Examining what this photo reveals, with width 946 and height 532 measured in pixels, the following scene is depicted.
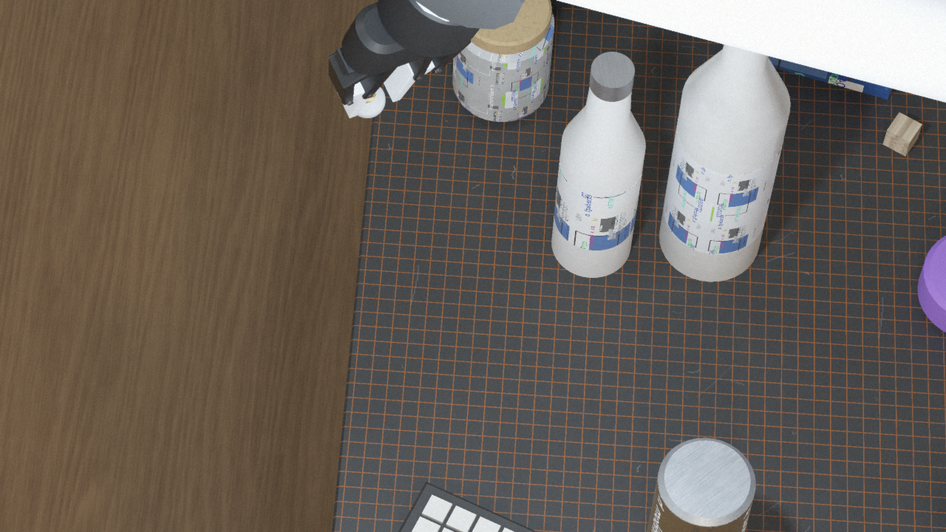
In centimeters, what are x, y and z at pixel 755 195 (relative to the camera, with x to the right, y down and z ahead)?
(20.2, -5.0, 199.3)

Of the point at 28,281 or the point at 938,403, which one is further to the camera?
the point at 28,281

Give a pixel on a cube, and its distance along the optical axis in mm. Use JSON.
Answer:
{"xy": [902, 134], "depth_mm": 2136}

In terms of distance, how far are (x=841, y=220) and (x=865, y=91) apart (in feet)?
0.39

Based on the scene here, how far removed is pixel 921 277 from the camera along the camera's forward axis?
81.53 inches

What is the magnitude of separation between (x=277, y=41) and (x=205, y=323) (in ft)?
1.28

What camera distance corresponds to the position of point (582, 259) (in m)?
2.07

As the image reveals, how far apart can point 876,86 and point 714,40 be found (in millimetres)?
570

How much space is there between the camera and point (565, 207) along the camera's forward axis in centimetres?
202.5

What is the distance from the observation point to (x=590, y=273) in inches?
81.91

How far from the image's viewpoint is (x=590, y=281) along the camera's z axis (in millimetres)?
2085

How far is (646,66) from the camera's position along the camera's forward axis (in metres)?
2.19

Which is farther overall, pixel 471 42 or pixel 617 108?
pixel 471 42

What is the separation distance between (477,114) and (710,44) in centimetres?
19.9

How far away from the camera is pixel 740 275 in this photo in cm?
209.1

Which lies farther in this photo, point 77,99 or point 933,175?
point 77,99

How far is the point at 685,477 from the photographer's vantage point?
6.131ft

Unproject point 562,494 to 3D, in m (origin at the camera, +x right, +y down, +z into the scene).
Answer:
(0.064, 0.164, 1.995)
